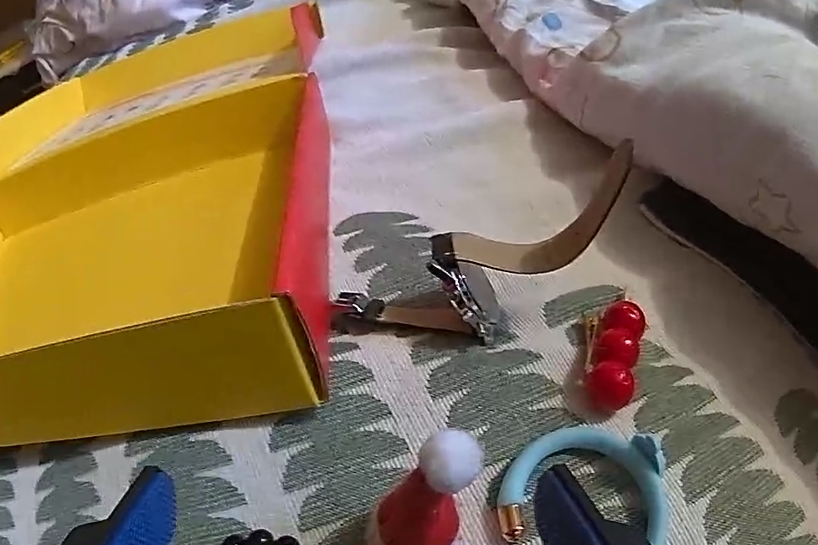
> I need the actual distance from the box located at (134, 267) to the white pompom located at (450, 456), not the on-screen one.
24.7 centimeters
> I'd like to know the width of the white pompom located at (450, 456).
1.4 centimeters
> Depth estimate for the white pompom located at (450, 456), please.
11.0 centimeters
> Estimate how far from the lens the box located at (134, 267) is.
29.2 centimeters
